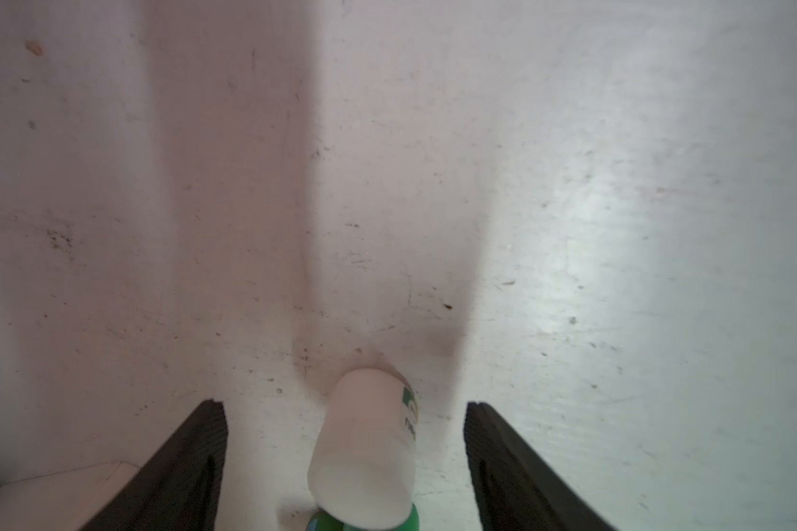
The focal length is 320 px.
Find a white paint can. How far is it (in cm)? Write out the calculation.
Location: (364, 455)
Edge pixels: (313, 449), (414, 448)
Span in pixels = sqrt((414 - 313)^2 + (449 - 448)^2) = 101 px
Real span ≈ 3.1 cm
Depth = focal length * real span / span in pixels = 320 * 3.1 / 101 = 9.8 cm
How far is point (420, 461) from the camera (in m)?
0.134
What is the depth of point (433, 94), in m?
0.081
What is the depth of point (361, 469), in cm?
9.1
